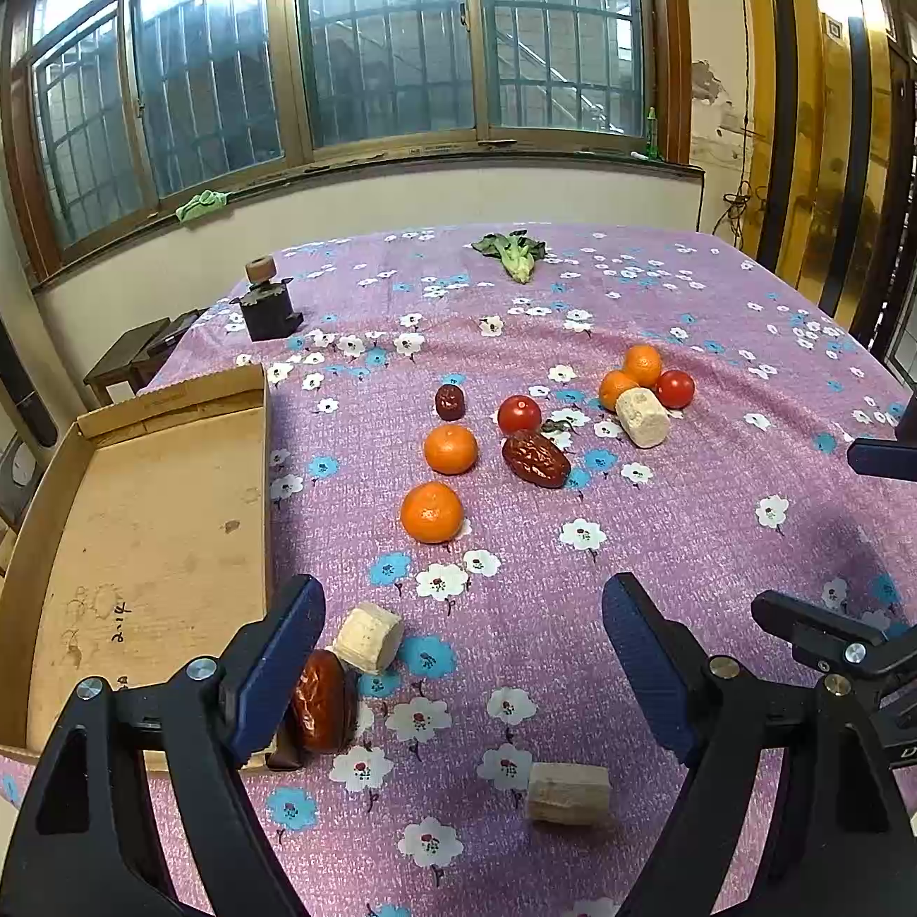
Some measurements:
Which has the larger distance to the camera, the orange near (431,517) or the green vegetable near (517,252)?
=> The green vegetable.
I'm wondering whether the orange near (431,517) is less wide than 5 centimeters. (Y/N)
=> Y.
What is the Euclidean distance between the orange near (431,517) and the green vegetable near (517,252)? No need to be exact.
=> 45 centimeters.
